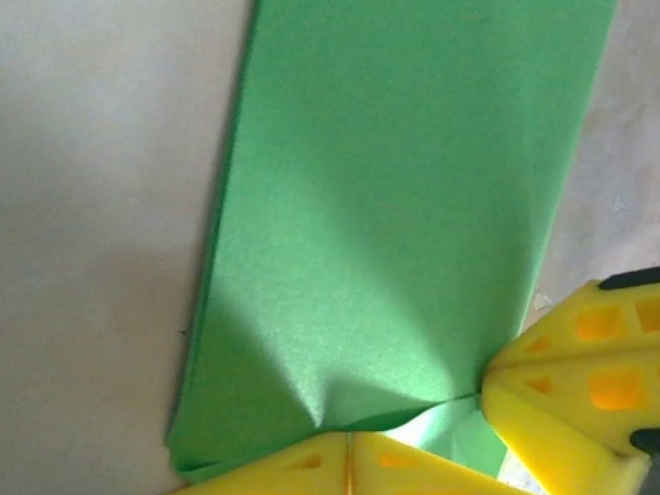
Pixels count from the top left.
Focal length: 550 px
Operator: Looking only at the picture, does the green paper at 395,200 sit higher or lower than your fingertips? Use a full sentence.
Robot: In the picture, the green paper at 395,200 appears higher than the fingertips.
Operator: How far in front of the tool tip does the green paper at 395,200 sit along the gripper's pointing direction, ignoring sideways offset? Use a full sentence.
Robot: The forward offset of the green paper at 395,200 from the gripper's fingertips along the tool axis is 0.5 in.
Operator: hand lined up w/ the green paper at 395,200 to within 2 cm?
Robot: No
